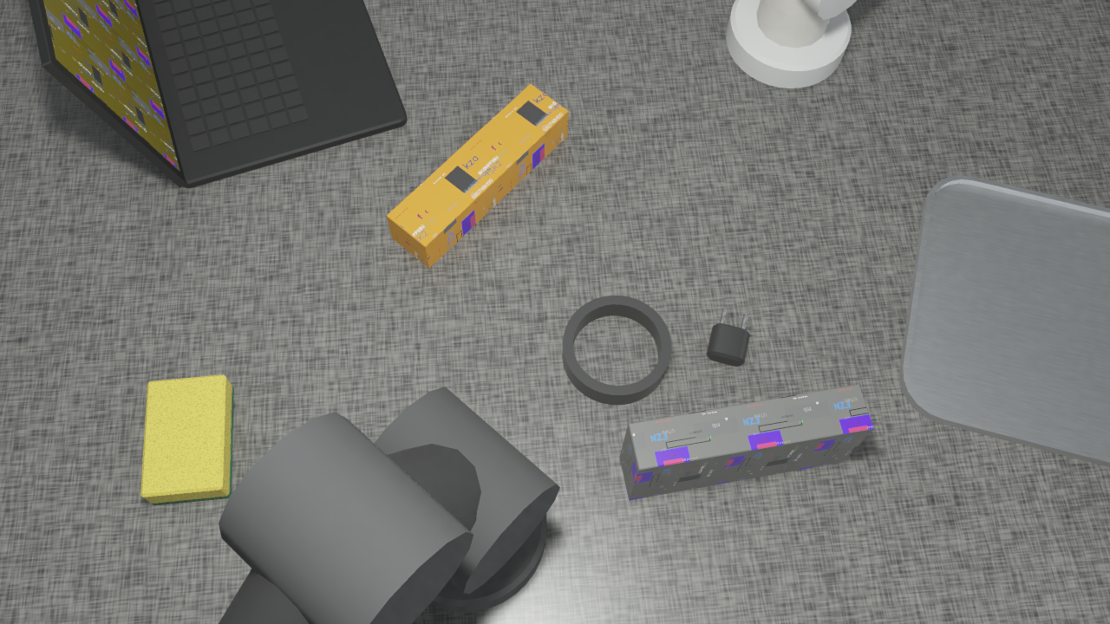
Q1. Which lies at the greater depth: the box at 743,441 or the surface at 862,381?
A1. the surface at 862,381

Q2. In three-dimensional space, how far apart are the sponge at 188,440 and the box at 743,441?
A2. 0.443 metres

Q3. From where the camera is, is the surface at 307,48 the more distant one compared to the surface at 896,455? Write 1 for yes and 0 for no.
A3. 1

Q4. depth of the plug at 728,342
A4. 0.899 metres

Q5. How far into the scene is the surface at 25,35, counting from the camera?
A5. 1.047 metres

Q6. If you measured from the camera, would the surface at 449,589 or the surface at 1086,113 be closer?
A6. the surface at 449,589

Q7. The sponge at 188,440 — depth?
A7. 0.840 metres

